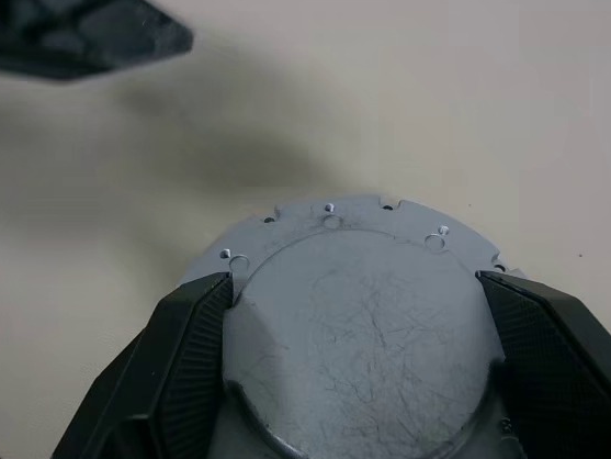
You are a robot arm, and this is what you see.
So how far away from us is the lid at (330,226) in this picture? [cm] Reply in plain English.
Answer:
Measured from the camera, the lid at (330,226) is 11.1 centimetres away.
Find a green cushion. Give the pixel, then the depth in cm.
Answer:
I can't find the green cushion in this picture.
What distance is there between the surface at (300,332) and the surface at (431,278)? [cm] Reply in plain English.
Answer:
A straight line from the surface at (300,332) to the surface at (431,278) would be 3.2 centimetres long.
